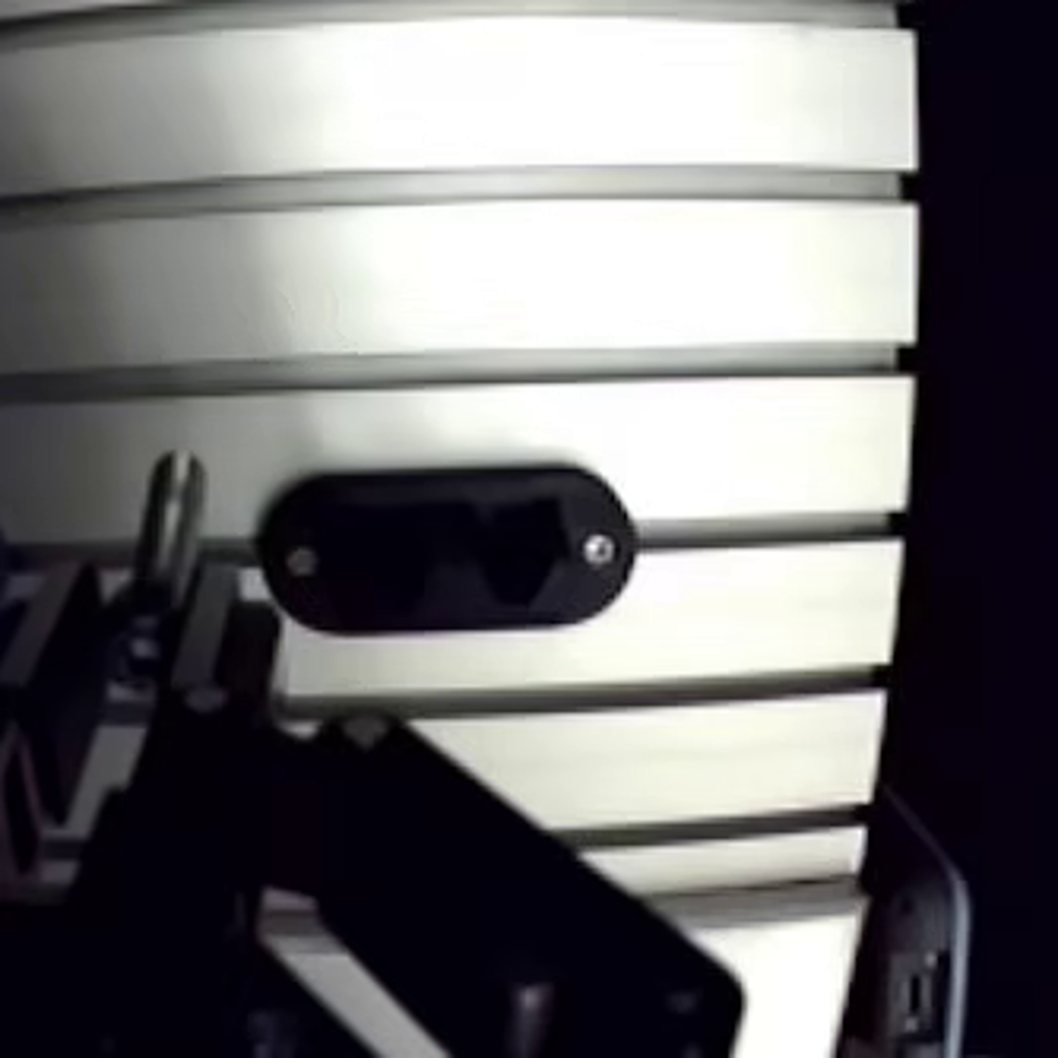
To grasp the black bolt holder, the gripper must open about 1.7 in.
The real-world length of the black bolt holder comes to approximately 4.1 in.
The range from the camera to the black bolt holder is 12.5 in.
